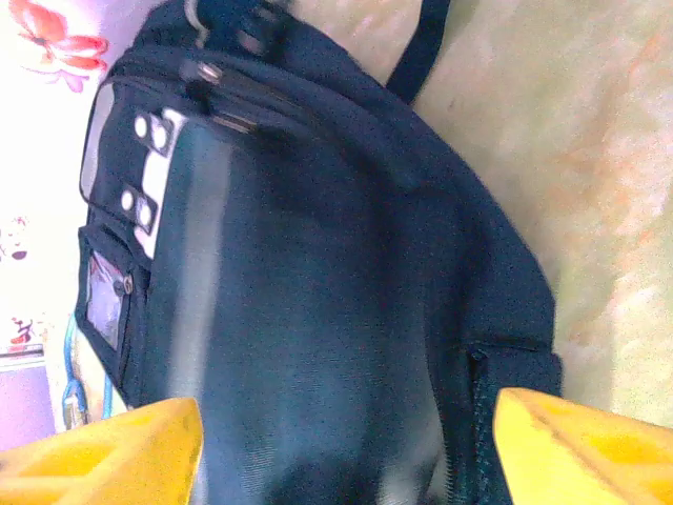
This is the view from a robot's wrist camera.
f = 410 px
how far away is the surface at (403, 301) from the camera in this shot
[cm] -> about 17.7cm
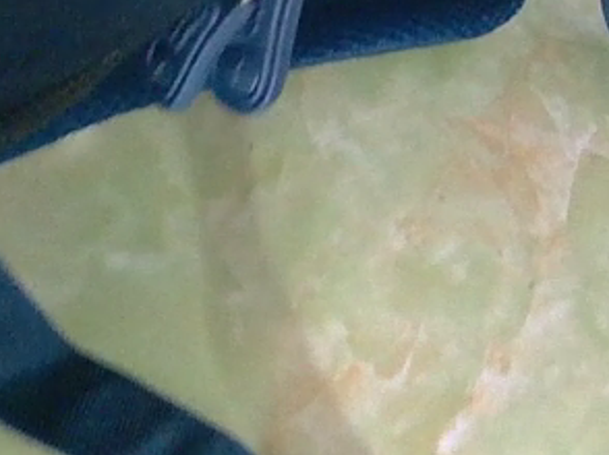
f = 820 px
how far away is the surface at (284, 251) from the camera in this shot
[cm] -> about 24.6cm
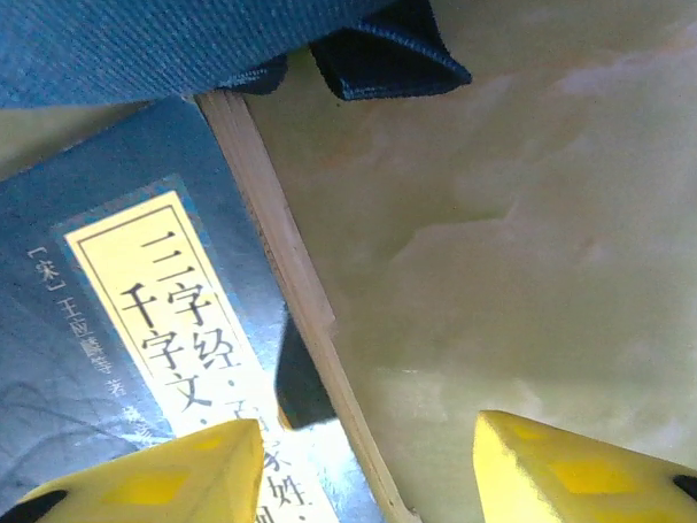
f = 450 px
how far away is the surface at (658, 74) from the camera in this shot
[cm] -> about 8.5cm
